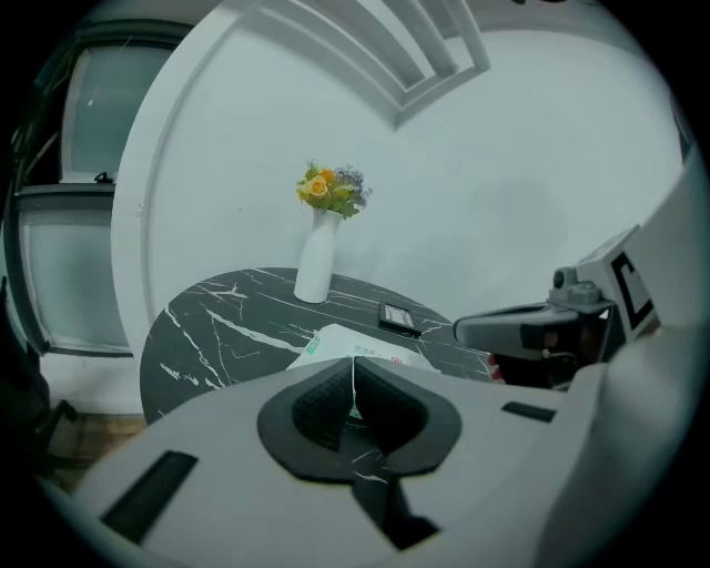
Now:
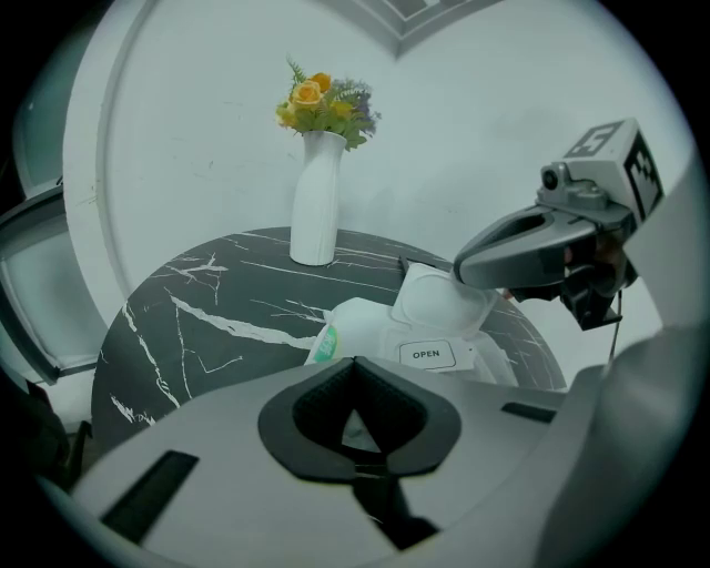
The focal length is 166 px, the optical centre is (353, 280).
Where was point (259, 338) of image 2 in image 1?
[270, 344]
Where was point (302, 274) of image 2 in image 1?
[301, 308]
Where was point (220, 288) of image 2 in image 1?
[243, 310]
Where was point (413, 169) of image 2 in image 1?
[399, 228]
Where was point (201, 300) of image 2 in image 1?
[229, 315]
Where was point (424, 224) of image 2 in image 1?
[406, 275]
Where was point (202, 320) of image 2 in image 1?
[231, 328]
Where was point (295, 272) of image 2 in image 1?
[296, 306]
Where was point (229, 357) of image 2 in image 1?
[251, 351]
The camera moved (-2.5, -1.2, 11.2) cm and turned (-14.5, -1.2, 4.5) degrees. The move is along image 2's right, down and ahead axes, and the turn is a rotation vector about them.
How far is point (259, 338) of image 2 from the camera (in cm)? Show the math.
In image 1: (270, 344)
Lens distortion: too large to triangulate
Depth by eye ≈ 15.4 cm
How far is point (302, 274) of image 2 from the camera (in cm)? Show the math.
In image 1: (301, 308)
Lens distortion: small
With the camera's turn undone = (301, 308) rotated by (14.5, 1.2, -4.5) degrees = (306, 269)
Parallax in y = 269 − 274 = -5 px, too small to triangulate
Depth by eye ≈ 28.4 cm
